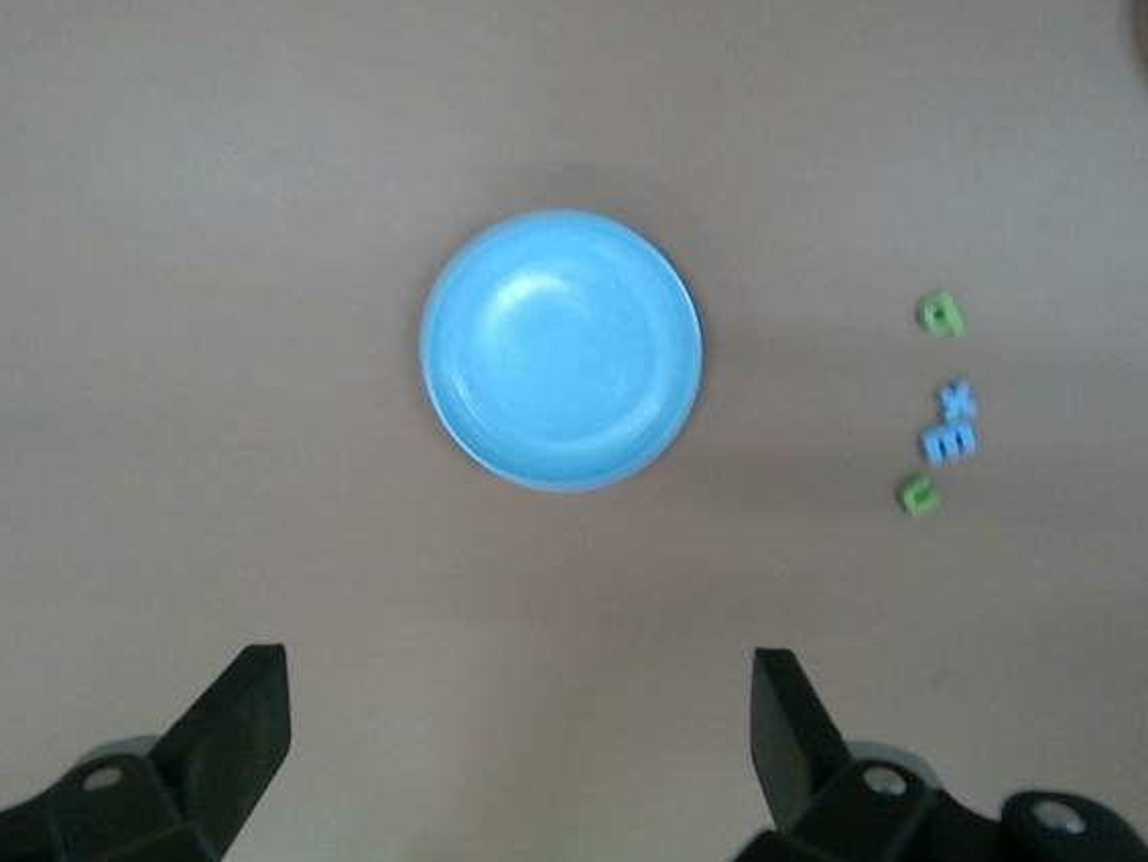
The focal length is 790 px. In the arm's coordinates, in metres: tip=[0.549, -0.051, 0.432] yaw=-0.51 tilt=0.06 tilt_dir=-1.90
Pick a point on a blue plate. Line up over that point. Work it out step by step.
Blue plate: at (559, 324)
Where the gripper would land: (549, 394)
Gap right in the image ≈ 0.009 m
Gap up in the image ≈ 0.053 m
Image right, in the arm's axes = (cos(yaw), sin(yaw)) = (cos(-0.51), sin(-0.51)) = (0.873, -0.488)
Image up, in the arm's axes = (-sin(yaw), cos(yaw)) = (0.488, 0.873)
Move = gap right × image right + gap up × image up = 0.009 × (0.873, -0.488) + 0.053 × (0.488, 0.873) = (0.034, 0.042) m
Goal = tip + move = (0.549, -0.051) + (0.034, 0.042) = (0.583, -0.009) m
Length of the move = √(0.034² + 0.042²) = 0.054 m
Lined up before moving (within 0.02 m)? 0.054 ≥ 0.02, so no
